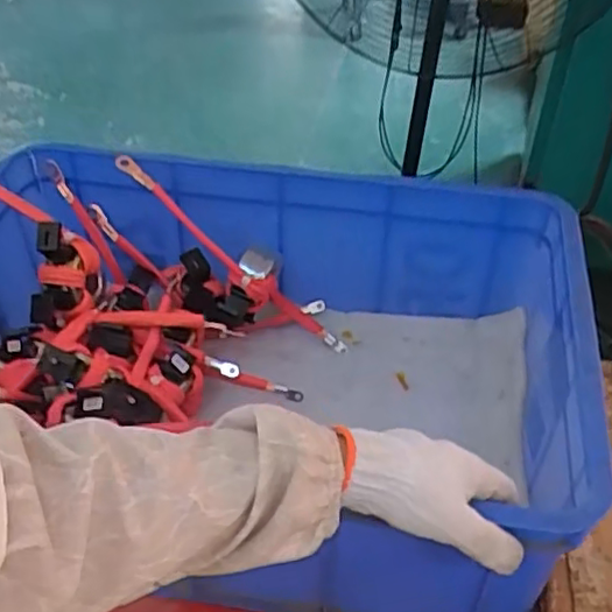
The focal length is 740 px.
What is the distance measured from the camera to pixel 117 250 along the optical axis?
88.1cm

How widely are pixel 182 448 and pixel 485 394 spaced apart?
0.506 meters

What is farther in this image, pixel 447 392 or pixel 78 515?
pixel 447 392

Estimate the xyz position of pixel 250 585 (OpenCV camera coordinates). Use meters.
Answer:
(-0.048, 0.239, 0.613)

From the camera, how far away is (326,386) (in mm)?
885

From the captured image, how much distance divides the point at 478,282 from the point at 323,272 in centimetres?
17.7

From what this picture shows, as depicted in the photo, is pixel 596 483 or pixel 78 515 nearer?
pixel 78 515

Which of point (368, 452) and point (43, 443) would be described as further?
point (368, 452)

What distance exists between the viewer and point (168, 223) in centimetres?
85.4

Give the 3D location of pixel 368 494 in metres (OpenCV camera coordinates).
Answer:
(0.039, 0.117, 0.452)

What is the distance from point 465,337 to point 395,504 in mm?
449

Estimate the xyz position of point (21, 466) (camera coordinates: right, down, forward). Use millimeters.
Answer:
(-137, 77, 351)

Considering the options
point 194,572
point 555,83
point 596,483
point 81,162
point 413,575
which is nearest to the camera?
point 194,572

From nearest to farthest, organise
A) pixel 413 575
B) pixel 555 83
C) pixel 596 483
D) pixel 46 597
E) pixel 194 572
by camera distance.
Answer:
pixel 46 597, pixel 194 572, pixel 596 483, pixel 413 575, pixel 555 83

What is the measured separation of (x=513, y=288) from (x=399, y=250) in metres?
0.133

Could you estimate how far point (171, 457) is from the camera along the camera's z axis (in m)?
0.417

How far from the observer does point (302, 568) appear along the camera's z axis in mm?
592

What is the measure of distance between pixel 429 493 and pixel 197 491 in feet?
0.474

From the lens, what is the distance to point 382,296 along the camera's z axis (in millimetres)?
884

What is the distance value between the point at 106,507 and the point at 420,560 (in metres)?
0.266

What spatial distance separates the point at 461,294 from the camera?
33.93 inches

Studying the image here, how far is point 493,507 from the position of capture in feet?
1.601

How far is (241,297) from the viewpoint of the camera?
2.741 feet
